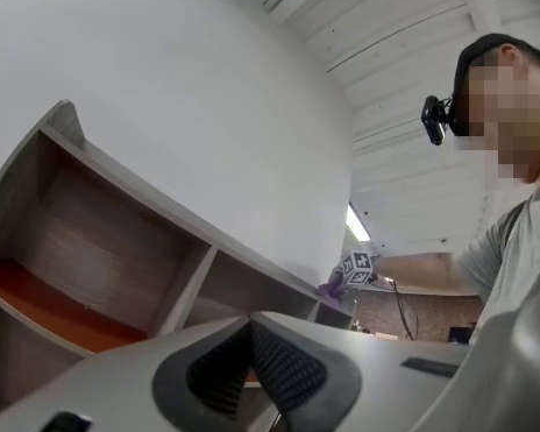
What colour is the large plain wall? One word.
White
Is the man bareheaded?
No, he is wearing a dark cap.
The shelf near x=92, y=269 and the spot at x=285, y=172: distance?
60.8 cm.
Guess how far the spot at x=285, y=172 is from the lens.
62.5 cm.
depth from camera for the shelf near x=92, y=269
20.4 cm.
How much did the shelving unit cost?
Can't tell from the photo.
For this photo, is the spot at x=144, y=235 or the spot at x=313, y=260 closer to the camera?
The spot at x=144, y=235.
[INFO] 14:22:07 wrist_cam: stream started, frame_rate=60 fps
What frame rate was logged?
60 fps
